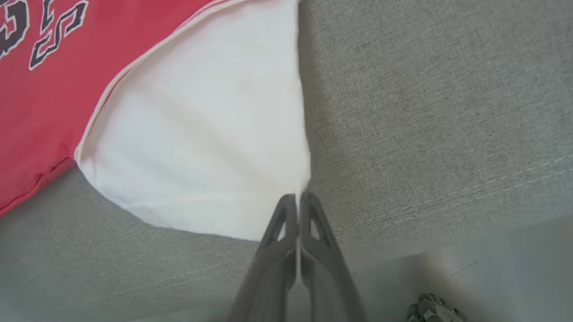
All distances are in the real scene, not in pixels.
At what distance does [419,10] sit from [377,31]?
2.2 cm

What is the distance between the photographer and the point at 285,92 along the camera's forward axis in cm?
15.6

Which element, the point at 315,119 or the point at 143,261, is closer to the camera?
the point at 315,119

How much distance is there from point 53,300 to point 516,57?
360 millimetres

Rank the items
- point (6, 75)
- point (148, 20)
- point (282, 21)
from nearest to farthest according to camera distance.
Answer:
point (282, 21), point (148, 20), point (6, 75)

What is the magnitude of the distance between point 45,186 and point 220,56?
0.558 feet

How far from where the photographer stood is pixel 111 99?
184 mm

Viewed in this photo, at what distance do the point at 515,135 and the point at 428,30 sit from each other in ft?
0.215

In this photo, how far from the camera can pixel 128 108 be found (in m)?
0.180

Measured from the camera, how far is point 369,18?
15.6 centimetres

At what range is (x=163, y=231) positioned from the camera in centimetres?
20.7

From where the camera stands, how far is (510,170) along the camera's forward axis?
13.6 cm

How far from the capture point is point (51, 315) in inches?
9.81

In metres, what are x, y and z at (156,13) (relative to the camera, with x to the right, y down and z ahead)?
(-0.076, -0.086, 0.189)

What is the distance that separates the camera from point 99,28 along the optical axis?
8.26 inches

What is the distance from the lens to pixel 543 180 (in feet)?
0.443

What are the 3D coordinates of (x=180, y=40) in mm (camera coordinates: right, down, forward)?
(-59, -67, 179)

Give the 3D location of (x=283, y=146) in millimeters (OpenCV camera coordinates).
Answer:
(-1, -7, 150)

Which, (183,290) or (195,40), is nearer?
(195,40)

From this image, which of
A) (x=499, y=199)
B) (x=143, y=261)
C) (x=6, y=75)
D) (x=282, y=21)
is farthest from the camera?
(x=6, y=75)

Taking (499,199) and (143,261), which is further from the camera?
(143,261)

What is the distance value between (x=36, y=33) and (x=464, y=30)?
0.291m

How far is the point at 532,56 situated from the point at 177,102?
18.0 cm
